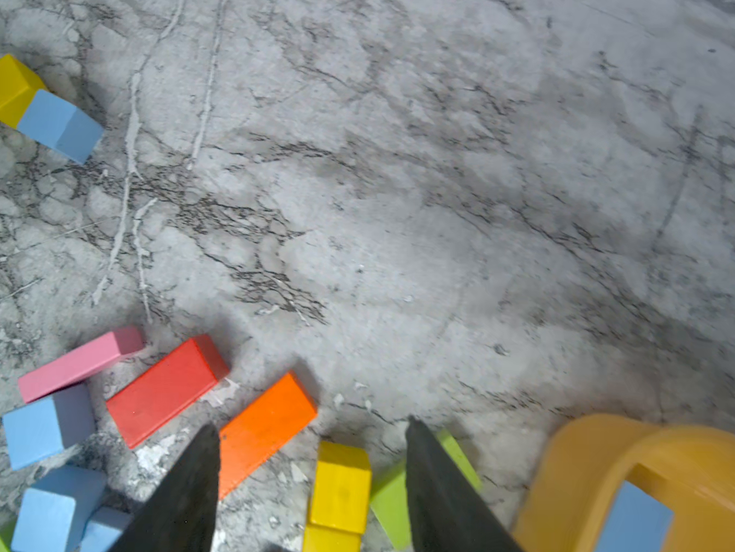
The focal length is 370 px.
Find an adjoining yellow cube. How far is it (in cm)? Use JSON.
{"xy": [344, 465], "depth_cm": 20.0}
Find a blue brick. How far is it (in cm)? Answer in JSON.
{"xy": [59, 501], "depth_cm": 19.9}
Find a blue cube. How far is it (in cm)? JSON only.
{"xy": [52, 424], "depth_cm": 20.6}
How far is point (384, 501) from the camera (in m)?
0.209
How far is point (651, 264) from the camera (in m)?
0.243
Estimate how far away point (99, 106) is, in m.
0.271
